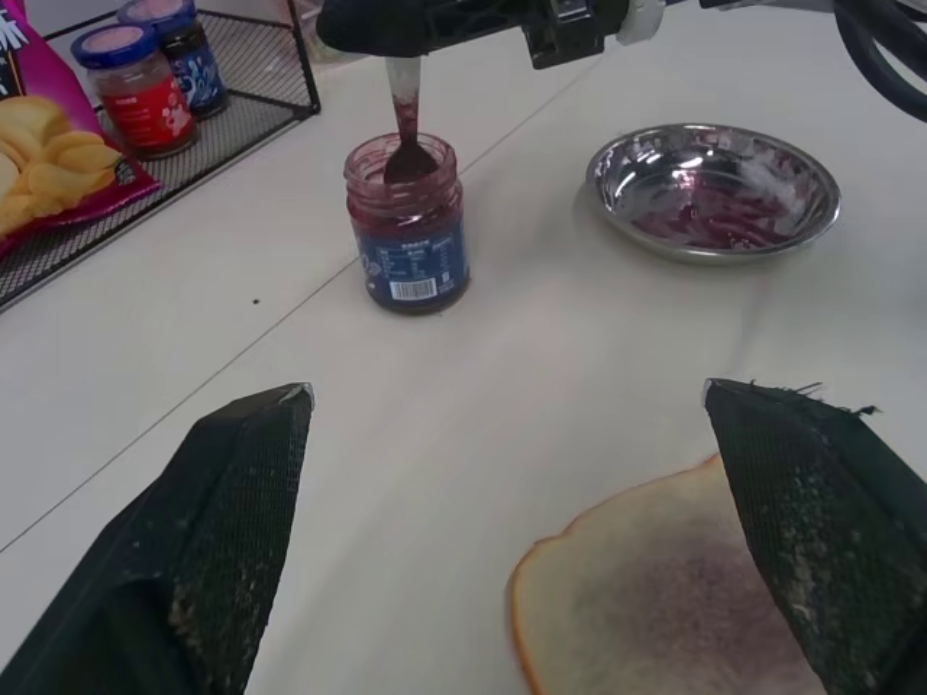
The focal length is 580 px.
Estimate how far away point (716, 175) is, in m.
0.360
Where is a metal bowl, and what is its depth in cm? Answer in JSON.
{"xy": [703, 194], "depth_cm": 35.3}
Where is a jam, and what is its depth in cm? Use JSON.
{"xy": [407, 223], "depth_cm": 26.2}
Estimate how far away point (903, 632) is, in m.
0.061
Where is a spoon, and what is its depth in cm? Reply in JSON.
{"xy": [410, 162], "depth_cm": 25.9}
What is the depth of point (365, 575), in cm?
21.5
